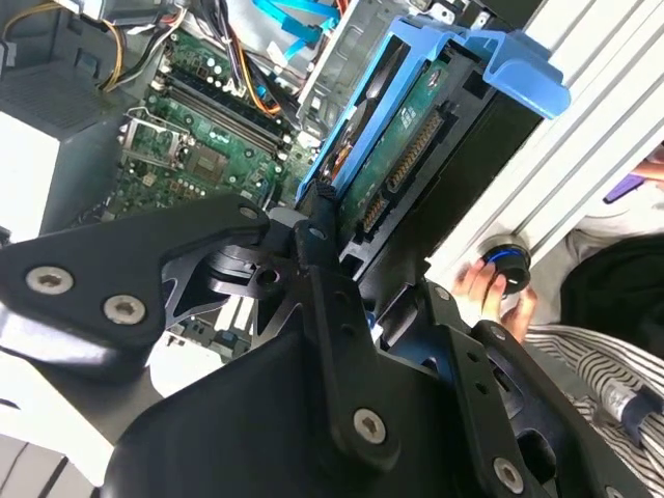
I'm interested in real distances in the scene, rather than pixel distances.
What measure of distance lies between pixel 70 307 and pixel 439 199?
0.093 m

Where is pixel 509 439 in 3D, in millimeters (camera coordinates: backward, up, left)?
(-75, -35, -33)

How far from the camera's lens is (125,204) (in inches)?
20.40

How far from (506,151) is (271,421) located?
0.293 ft

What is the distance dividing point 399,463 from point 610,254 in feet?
2.853

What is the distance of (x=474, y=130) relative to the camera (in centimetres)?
10.7

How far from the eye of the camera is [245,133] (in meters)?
0.460

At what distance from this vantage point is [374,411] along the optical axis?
66 mm

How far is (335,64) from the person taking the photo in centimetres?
30.4

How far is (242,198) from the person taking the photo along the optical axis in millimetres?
114

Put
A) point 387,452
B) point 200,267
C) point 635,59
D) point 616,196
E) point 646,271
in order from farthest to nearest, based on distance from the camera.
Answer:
point 646,271, point 616,196, point 635,59, point 200,267, point 387,452

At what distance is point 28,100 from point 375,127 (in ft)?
1.163

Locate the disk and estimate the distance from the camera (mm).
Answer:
(400, 145), 125 mm

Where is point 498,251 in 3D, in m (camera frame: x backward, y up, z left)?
(-0.525, -0.006, -0.215)

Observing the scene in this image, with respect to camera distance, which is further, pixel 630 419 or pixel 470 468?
pixel 630 419

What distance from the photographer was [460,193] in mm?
117

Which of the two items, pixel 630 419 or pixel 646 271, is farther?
pixel 646 271

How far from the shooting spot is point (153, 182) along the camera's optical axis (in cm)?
49.7
